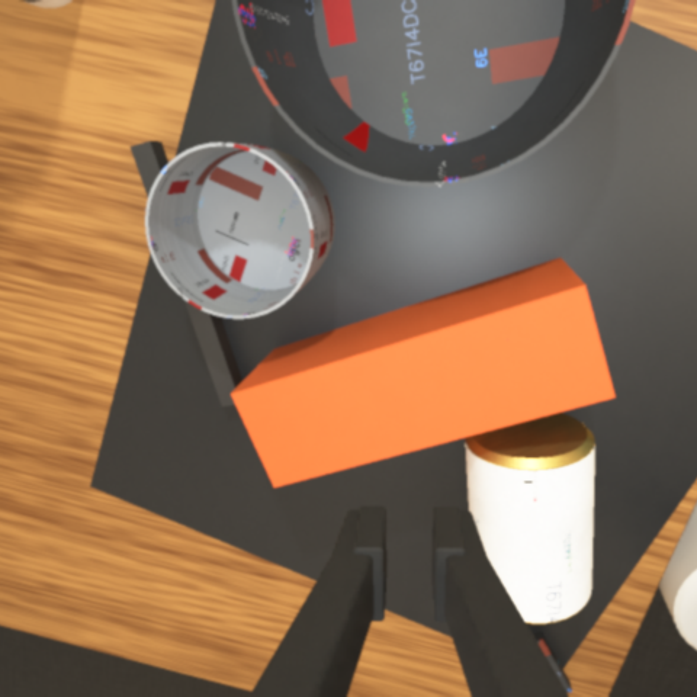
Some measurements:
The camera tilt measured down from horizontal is 68°.
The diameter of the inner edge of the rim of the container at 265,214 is 8.6 centimetres.
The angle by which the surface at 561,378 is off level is 0°.
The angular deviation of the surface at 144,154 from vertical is 89°.
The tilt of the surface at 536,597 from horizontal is 1°.
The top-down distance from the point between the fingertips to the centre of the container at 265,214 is 12.2 centimetres.
